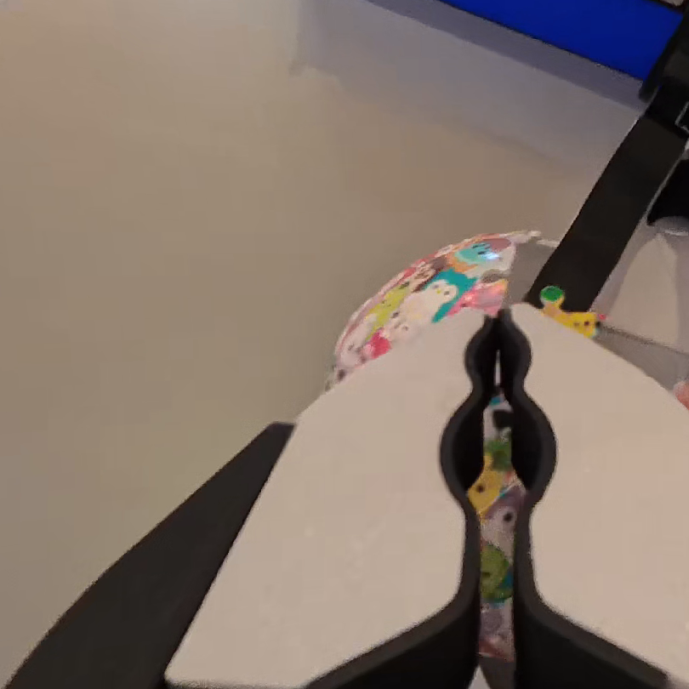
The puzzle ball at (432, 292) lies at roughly 17.9 centimeters from the camera.
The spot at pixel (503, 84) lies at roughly 41.8 centimeters from the camera.
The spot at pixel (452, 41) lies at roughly 43.7 centimeters from the camera.
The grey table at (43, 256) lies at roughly 32.6 centimeters from the camera.
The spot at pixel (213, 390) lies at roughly 29.2 centimeters from the camera.
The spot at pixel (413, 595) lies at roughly 7.1 centimeters from the camera.
